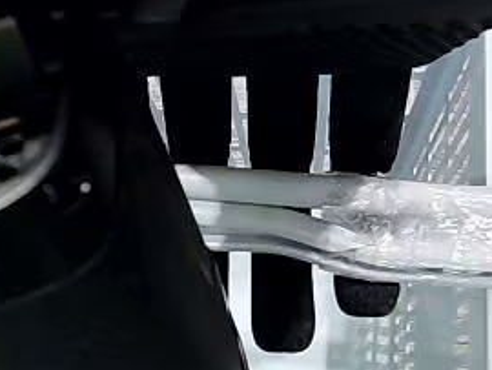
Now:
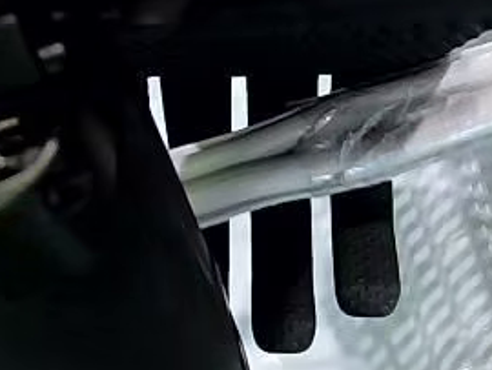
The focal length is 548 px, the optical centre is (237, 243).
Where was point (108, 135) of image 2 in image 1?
on the gripper
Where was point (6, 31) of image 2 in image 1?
on the gripper
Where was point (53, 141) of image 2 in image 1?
on the gripper
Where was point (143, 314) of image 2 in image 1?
on the gripper
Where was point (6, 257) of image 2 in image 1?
on the gripper
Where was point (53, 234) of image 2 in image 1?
on the gripper
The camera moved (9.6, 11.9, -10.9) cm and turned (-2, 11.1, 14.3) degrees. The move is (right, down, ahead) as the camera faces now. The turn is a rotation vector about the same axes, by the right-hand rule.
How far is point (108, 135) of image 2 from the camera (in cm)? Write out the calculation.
In image 1: it moves with the camera, so can't triangulate
Depth by eye: about 5.5 cm
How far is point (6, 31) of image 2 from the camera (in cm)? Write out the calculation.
In image 1: it moves with the camera, so can't triangulate
Depth by eye: about 5.1 cm
